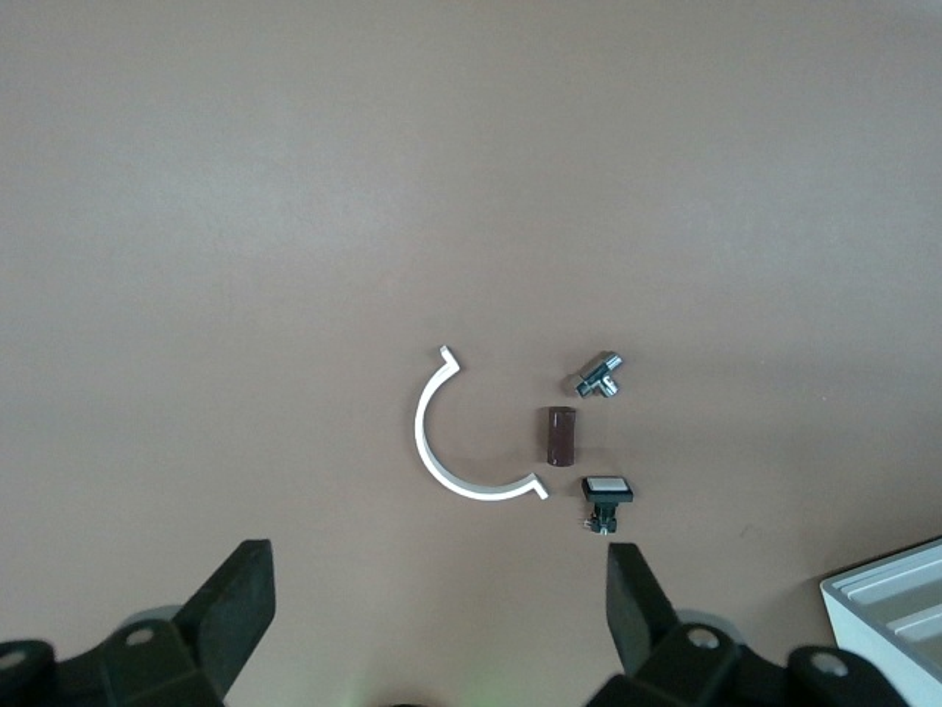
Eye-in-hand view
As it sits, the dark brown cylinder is 23 millimeters tall.
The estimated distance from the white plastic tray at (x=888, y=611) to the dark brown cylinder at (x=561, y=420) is 437 millimeters.
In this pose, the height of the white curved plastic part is 21 millimeters.
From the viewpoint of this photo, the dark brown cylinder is 615 millimeters away.
